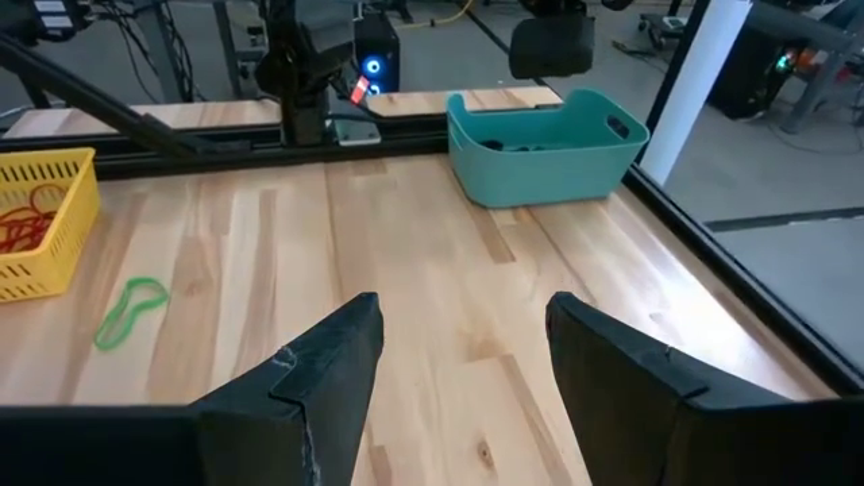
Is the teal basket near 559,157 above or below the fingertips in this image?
Above.

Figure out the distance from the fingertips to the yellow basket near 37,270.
About 14.7 inches.

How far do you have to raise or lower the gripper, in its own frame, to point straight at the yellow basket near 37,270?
Down by 3.2 inches.

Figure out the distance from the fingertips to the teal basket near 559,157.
About 14.1 inches.

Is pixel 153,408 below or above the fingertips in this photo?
Below.

